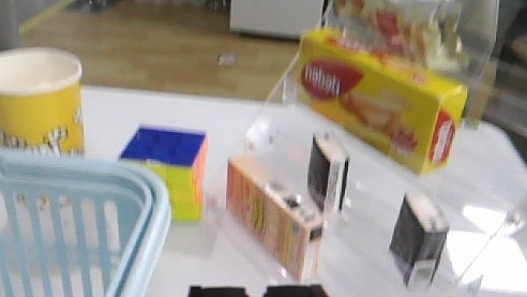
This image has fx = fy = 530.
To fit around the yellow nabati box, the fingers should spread 8.5cm.
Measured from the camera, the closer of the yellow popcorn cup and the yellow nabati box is the yellow nabati box.
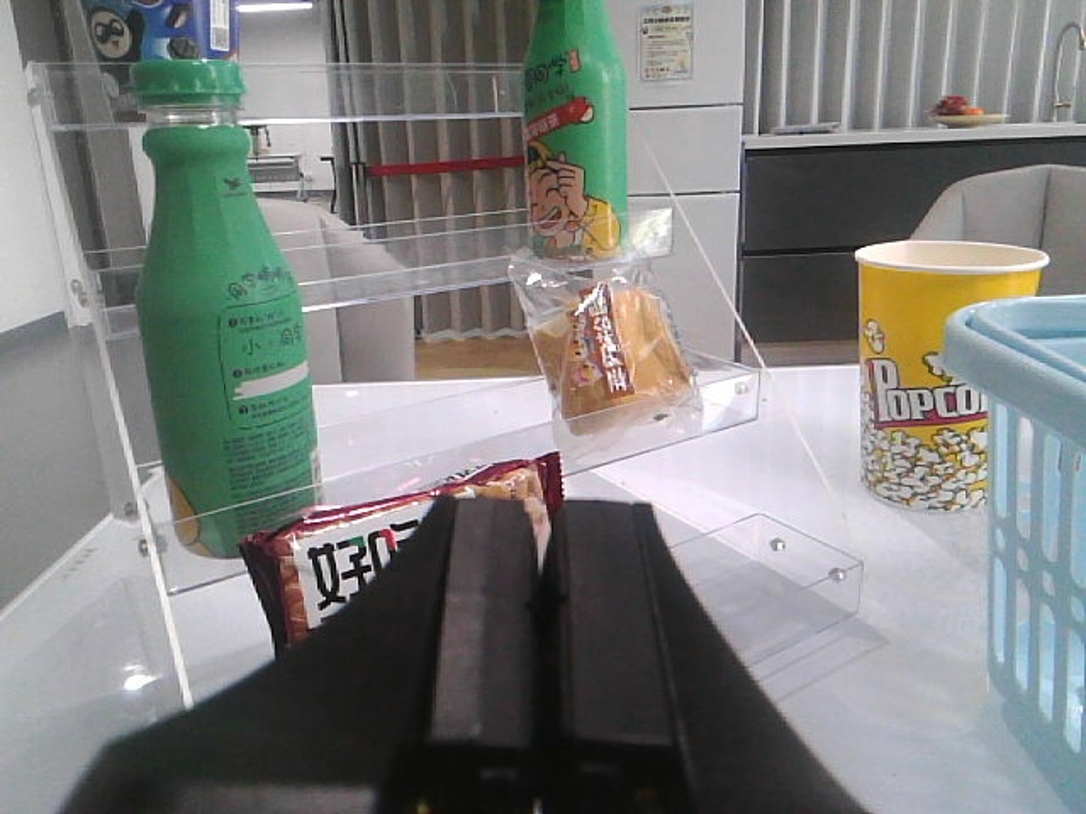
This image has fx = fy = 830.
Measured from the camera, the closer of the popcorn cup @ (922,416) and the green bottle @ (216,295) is the green bottle.
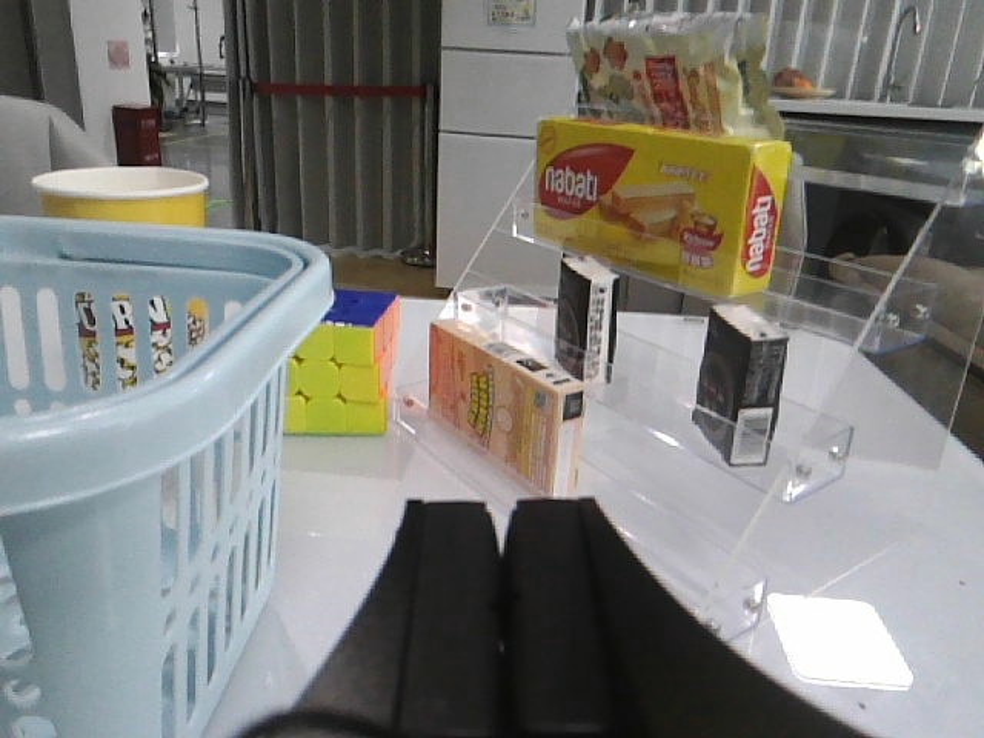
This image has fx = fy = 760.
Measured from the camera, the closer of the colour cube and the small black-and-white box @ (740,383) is the small black-and-white box.
